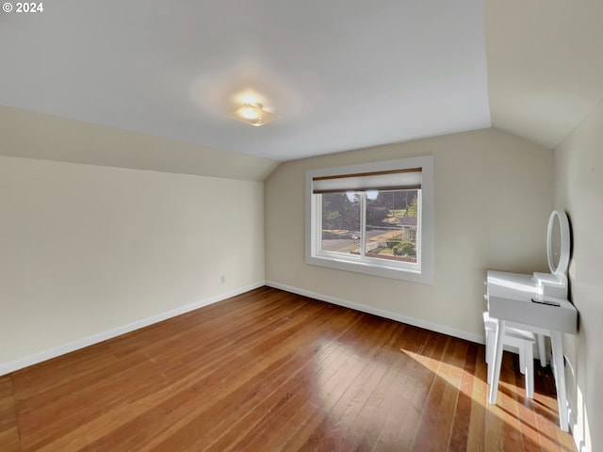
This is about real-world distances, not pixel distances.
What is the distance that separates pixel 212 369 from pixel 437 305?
8.07ft

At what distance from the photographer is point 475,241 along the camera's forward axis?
2.60m

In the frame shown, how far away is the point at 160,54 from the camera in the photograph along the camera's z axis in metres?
1.27

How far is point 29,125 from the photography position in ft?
6.60

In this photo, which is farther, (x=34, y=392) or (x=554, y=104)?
(x=34, y=392)

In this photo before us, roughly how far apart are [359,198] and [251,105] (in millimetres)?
2131

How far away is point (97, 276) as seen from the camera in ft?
8.99

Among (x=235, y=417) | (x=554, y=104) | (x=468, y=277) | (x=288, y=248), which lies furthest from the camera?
(x=288, y=248)

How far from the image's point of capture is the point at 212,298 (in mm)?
3842

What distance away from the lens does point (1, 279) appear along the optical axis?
2.21 meters

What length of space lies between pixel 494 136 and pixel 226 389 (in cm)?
336

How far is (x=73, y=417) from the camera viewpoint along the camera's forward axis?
1754mm

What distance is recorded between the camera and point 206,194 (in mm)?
3748

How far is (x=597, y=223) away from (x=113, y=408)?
3.18 m

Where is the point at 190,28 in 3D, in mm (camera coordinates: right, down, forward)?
(-481, -857, 1093)

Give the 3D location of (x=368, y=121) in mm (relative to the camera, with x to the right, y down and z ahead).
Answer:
(619, -957, 2314)

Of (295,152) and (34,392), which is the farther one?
(295,152)

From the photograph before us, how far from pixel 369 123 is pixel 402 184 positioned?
40.3 inches

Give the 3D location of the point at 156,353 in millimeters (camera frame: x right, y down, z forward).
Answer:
(-1452, 1282, 2527)

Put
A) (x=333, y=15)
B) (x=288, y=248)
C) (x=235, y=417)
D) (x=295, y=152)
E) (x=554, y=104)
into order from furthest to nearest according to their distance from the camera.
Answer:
(x=288, y=248) > (x=295, y=152) > (x=235, y=417) > (x=554, y=104) > (x=333, y=15)

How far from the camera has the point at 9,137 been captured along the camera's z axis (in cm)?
204

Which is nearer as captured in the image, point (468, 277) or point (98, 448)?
point (98, 448)

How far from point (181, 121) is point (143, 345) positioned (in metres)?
2.33
